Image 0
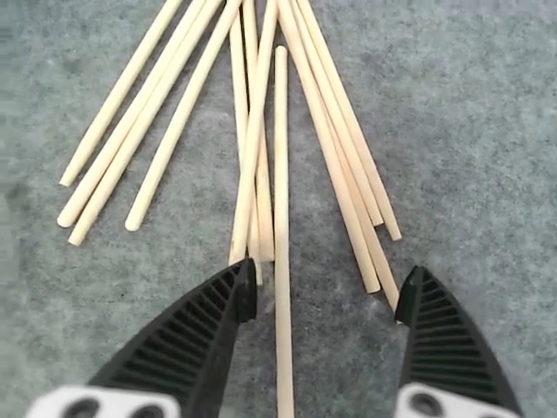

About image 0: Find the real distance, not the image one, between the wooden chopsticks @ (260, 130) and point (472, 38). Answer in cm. 11.7 centimeters
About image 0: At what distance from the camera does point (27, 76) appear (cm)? 17.7 centimeters
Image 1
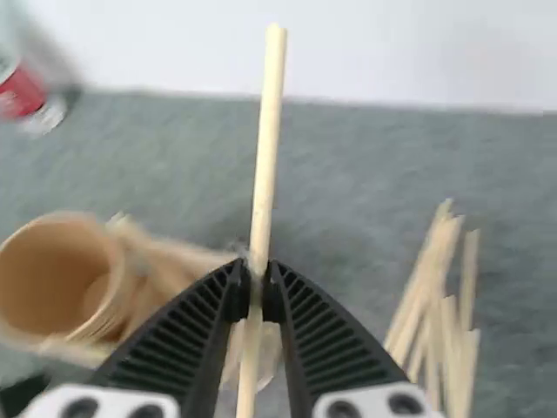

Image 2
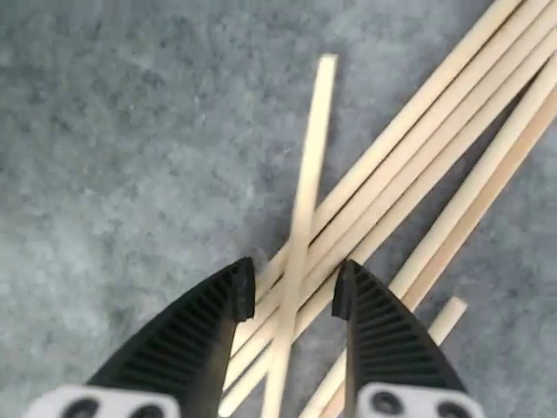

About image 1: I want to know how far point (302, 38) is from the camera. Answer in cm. 39.9 centimeters
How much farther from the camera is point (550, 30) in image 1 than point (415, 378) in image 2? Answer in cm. 25.6 centimeters
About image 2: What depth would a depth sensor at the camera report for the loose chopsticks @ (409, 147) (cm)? 13.0 centimeters
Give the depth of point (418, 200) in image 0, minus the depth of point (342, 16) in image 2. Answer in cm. 4.9 centimeters
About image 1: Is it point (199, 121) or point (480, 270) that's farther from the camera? point (199, 121)
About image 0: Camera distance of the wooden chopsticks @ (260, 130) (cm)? 17.0 centimeters
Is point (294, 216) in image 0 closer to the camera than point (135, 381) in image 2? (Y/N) N
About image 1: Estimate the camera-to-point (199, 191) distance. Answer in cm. 45.5 centimeters
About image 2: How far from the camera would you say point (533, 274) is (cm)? 14.5 centimeters
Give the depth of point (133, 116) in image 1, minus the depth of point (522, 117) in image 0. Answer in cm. 34.2 centimeters
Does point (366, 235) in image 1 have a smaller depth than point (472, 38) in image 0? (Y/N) N
